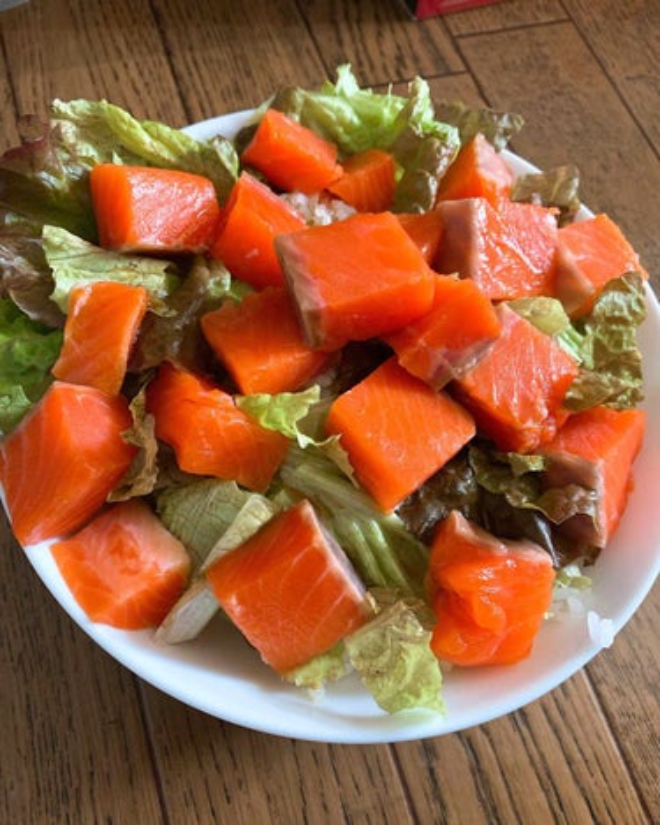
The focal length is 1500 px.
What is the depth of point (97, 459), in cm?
42.9
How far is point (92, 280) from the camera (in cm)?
45.5
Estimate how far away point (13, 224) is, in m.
0.474
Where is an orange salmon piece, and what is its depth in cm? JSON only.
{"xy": [291, 590], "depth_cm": 41.7}
